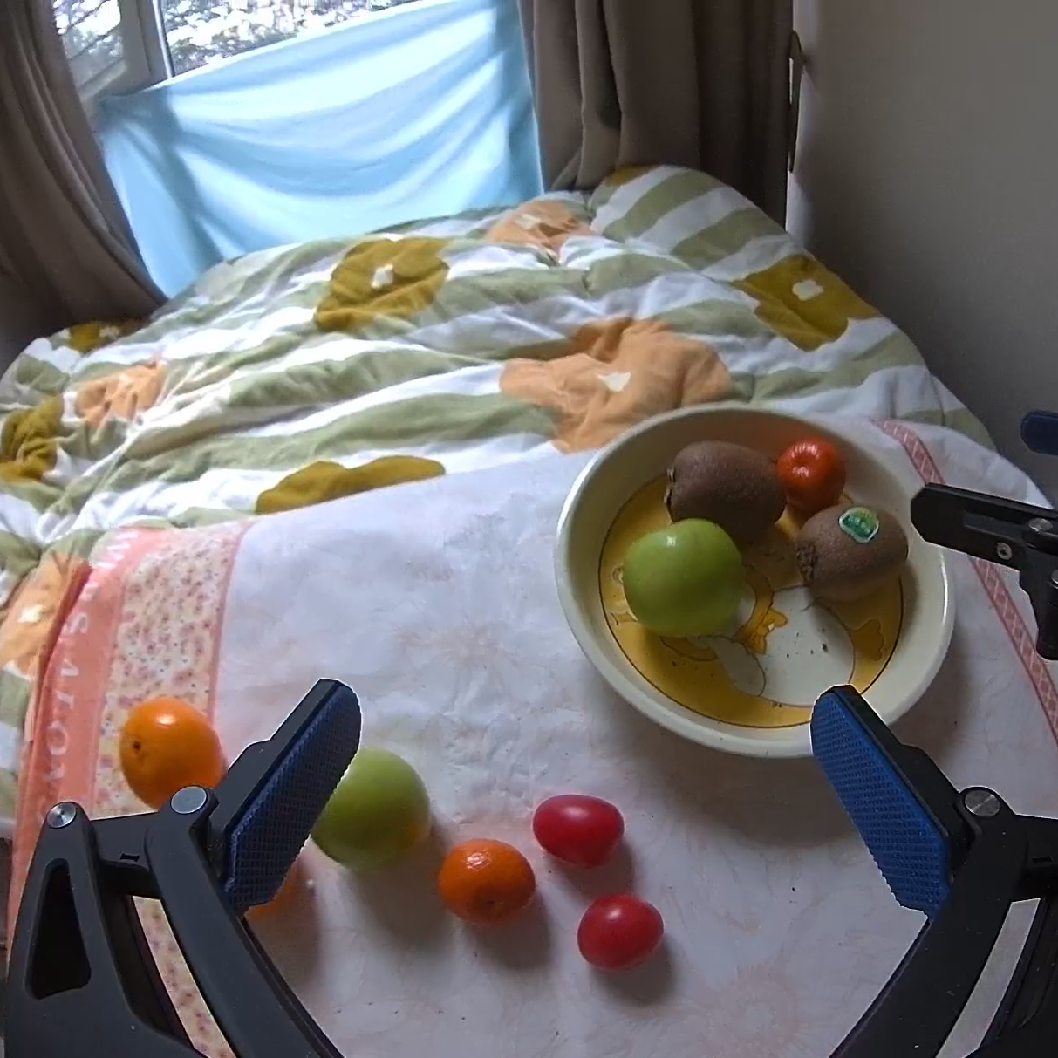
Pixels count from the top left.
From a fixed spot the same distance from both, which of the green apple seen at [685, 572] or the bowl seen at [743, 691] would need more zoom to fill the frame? the green apple
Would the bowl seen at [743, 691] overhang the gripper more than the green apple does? yes
